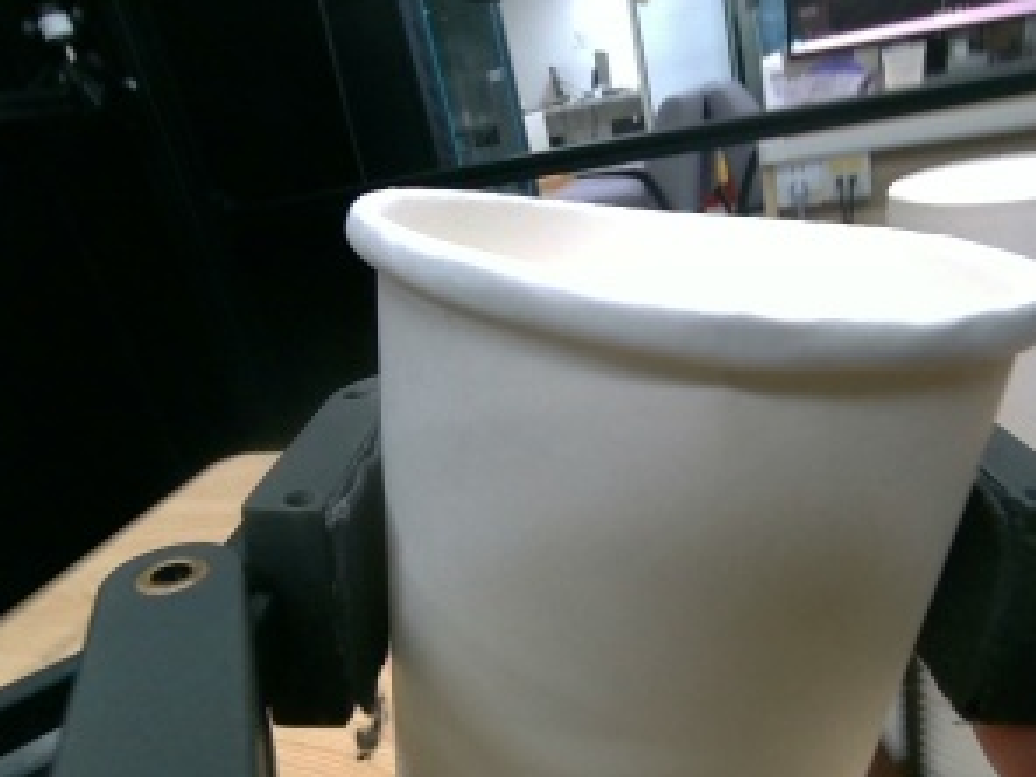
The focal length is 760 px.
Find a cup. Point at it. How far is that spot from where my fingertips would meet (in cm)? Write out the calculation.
Where the fingertips would meet: at (632, 429), depth ≈ 11.2 cm
Cup: at (691, 390), depth ≈ 5.1 cm
Ahead = object depth - fingertip depth = 5.1 - 11.2 = -6.1 cm
Right of the fingertips ≈ -0.1 cm
Down from the fingertips ≈ -0.6 cm
Total distance = √(ahead² + right² + down²) = √((-6.1)² + (-0.1)² + (-0.6)²) = 6.1 cm
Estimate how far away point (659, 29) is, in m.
4.502
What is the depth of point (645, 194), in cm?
328.9
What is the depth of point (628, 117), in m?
4.653
